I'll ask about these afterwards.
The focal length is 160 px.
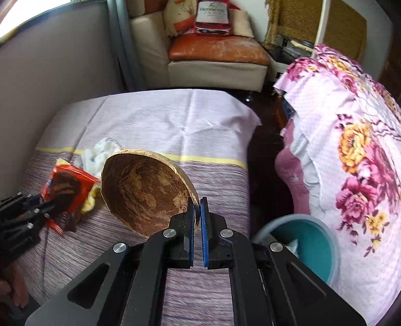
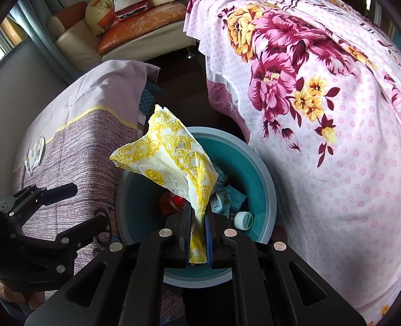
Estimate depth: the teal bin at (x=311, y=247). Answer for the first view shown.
About 27.9 cm from the camera.
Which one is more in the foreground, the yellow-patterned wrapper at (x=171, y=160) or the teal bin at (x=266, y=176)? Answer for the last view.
The yellow-patterned wrapper is in front.
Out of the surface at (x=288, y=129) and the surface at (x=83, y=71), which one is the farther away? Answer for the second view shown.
The surface at (x=83, y=71) is the more distant one.
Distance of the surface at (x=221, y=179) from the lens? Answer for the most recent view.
Roughly 31.2 cm.
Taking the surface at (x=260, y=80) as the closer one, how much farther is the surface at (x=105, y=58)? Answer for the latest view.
Looks like 53.0 cm.
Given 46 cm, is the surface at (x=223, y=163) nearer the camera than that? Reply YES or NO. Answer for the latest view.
YES
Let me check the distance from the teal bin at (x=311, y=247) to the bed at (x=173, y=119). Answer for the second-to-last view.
~43.9 cm
